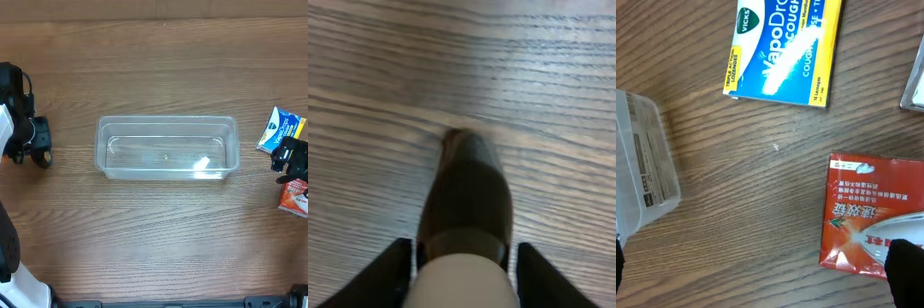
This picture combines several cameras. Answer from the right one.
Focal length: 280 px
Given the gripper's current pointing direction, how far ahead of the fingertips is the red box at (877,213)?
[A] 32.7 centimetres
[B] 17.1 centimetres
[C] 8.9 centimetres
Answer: [C]
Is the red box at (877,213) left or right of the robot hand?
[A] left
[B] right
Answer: [B]
